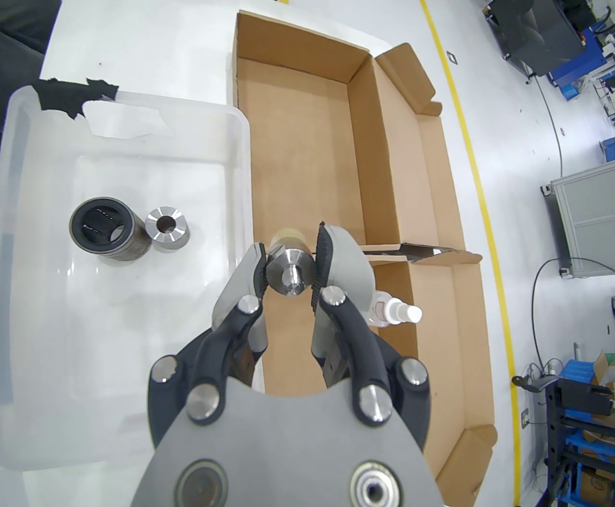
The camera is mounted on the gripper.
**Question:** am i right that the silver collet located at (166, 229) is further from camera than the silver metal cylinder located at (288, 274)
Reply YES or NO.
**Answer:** YES.

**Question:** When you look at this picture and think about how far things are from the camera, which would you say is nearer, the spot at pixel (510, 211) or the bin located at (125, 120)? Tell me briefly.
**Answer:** the bin located at (125, 120)

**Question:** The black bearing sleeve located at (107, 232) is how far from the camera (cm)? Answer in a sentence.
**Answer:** The black bearing sleeve located at (107, 232) sits about 24.7 cm away.

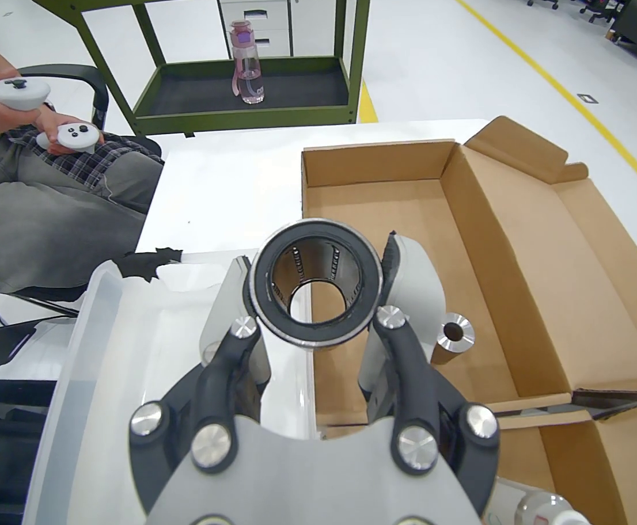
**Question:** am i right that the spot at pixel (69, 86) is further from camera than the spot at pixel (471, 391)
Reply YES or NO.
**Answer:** YES.

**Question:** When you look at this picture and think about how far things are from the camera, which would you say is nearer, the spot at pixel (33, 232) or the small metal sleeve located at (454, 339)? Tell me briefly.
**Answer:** the small metal sleeve located at (454, 339)

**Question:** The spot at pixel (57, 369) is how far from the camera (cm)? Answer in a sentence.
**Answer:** The spot at pixel (57, 369) sits about 52.6 cm away.

